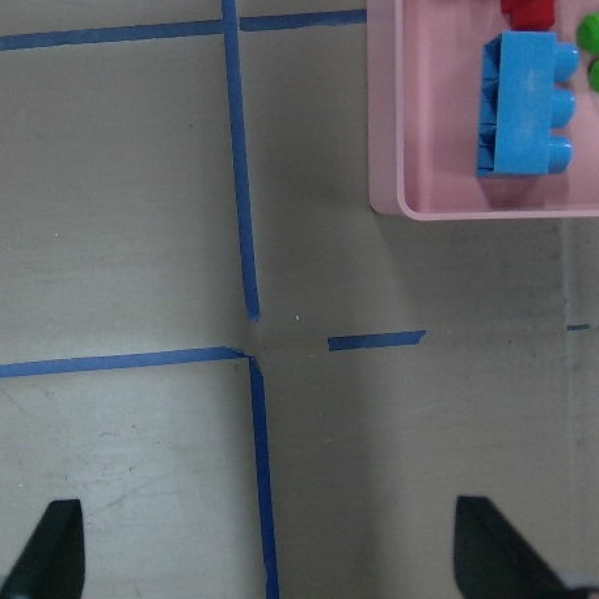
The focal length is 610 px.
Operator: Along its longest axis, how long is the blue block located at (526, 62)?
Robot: It comes to about 3.8 in.
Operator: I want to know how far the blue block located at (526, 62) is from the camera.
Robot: About 16.4 in from the camera.
